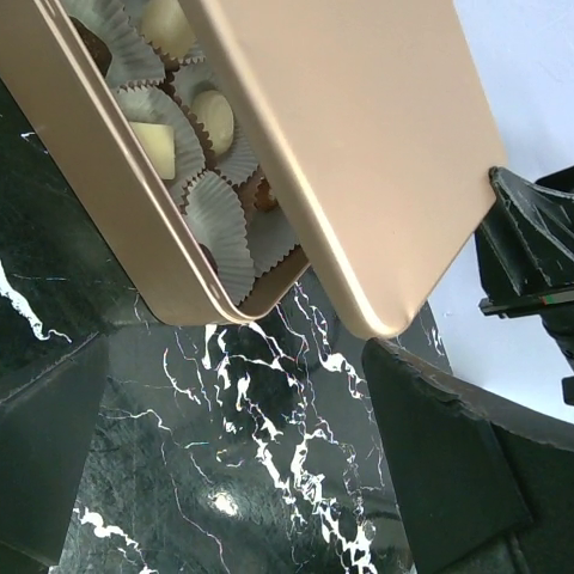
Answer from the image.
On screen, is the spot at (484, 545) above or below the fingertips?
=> below
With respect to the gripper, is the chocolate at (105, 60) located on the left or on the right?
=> left
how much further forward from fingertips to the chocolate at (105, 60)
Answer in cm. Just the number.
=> 14.0
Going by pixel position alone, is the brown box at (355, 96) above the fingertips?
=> yes
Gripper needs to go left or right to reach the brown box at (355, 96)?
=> right
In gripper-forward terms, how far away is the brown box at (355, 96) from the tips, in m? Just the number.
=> 0.099
